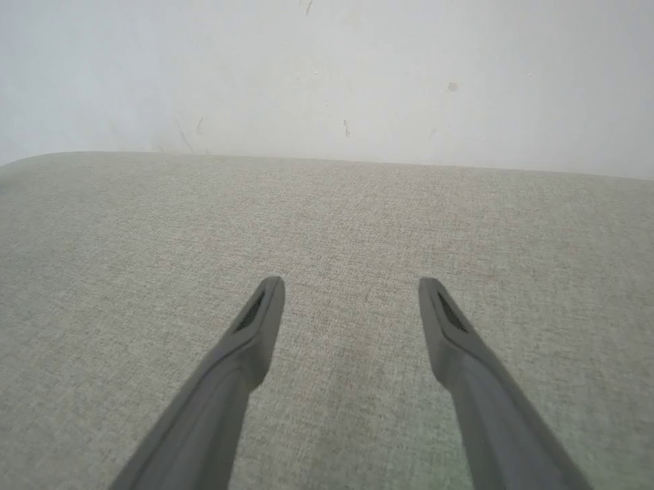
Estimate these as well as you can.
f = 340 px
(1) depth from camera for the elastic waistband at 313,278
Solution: Can't see any elastic waistband
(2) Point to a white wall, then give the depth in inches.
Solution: 355,67, 15.2 inches
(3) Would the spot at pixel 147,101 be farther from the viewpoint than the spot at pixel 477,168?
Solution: Yes
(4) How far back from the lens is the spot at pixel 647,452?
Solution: About 3.3 inches
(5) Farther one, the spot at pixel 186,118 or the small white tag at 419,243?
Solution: No small white tag in view
